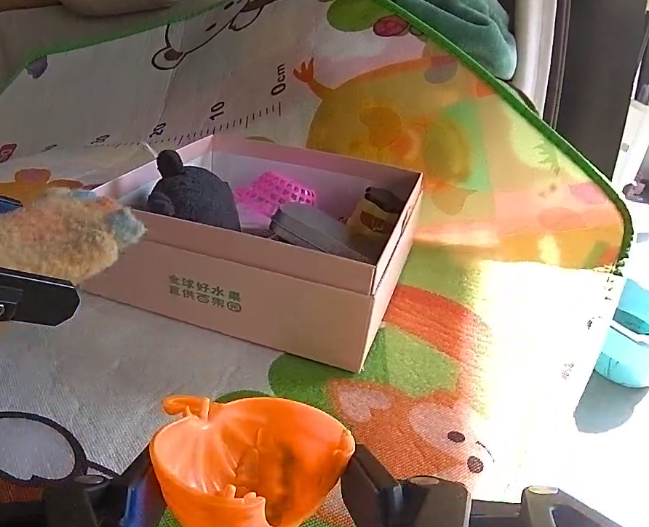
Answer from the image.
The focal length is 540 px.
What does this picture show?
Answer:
A gripper holds an orange plastic piece above a colorful cartoon-patterned mat, where an open pink box holds several small items.
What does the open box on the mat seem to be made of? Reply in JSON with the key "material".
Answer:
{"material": "cardboard"}
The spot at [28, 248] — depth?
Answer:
approx. 18.4 centimeters
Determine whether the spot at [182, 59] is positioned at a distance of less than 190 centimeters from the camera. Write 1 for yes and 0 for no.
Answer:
1
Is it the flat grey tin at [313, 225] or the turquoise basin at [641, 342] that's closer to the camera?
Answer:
the flat grey tin
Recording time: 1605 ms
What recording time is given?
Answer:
The recording time given is 1605 ms.
